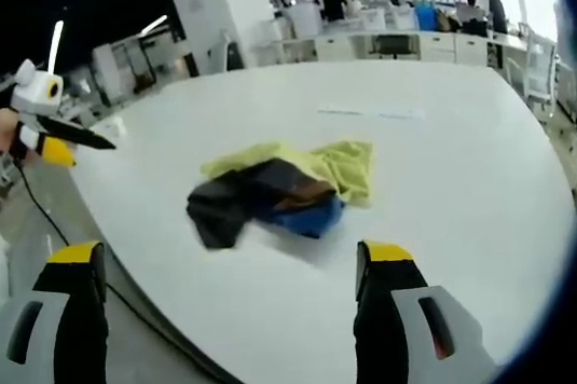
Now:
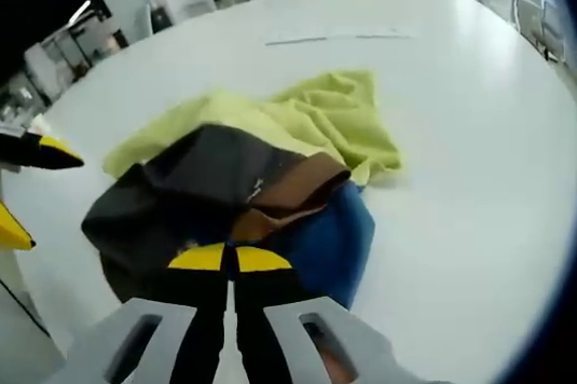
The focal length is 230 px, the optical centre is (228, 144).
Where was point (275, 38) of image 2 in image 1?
[325, 106]
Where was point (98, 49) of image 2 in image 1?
[164, 64]
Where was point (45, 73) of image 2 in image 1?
[110, 74]
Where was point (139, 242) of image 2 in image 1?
[226, 209]
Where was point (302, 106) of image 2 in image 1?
[326, 158]
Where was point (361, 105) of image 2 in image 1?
[358, 162]
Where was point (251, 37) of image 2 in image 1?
[309, 101]
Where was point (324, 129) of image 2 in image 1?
[333, 172]
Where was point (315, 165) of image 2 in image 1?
[321, 184]
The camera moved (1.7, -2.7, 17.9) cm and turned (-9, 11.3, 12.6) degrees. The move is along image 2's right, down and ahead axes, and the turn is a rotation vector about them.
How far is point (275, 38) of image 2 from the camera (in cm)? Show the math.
Match in image 1: (325, 106)
Lens distortion: too large to triangulate
Estimated depth ≈ 42.6 cm
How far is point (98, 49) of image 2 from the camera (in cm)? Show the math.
Match in image 1: (164, 64)
Lens distortion: too large to triangulate
Estimated depth ≈ 638.0 cm
